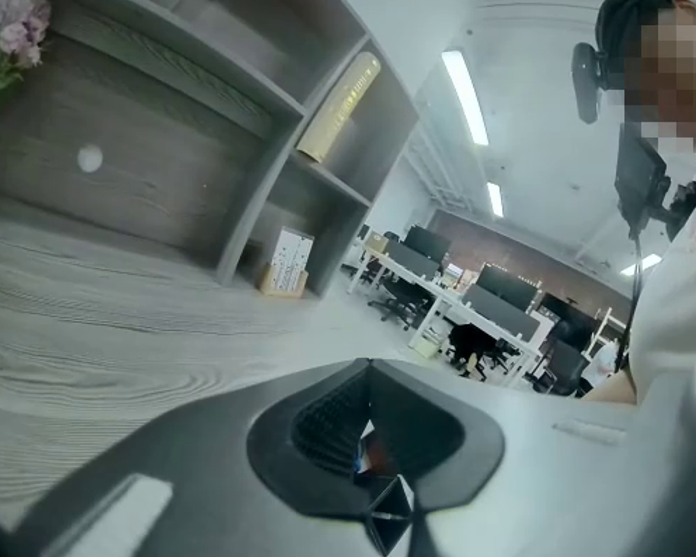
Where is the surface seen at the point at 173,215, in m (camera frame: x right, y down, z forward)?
(-0.350, -0.116, 0.349)

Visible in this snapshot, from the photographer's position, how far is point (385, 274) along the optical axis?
3.577m

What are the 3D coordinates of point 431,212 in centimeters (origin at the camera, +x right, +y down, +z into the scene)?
(217.7, -171.4, 508.4)

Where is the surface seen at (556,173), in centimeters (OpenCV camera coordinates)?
(265.3, -129.5, 176.1)

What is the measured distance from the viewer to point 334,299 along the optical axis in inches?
23.75

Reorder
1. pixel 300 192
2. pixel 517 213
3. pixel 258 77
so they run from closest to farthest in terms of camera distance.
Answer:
pixel 258 77 → pixel 300 192 → pixel 517 213

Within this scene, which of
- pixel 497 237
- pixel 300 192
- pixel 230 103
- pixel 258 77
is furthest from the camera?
pixel 497 237

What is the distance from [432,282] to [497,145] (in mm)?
2077

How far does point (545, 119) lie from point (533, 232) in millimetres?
3073

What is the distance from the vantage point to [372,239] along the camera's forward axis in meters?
2.952

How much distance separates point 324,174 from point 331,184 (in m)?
0.064

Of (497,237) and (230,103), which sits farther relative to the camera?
(497,237)

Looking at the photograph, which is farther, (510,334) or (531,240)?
(531,240)

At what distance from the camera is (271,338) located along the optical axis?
1.041 feet

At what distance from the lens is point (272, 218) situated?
0.497 metres

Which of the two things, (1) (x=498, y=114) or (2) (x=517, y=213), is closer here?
(1) (x=498, y=114)

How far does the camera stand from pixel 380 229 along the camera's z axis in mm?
4530

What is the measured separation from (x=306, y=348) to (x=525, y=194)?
4.030 m

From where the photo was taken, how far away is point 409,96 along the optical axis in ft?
1.235

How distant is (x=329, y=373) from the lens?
9.6 cm

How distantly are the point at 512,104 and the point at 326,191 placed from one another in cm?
241.7

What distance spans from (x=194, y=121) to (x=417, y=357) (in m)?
2.510

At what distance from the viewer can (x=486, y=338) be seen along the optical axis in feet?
7.264
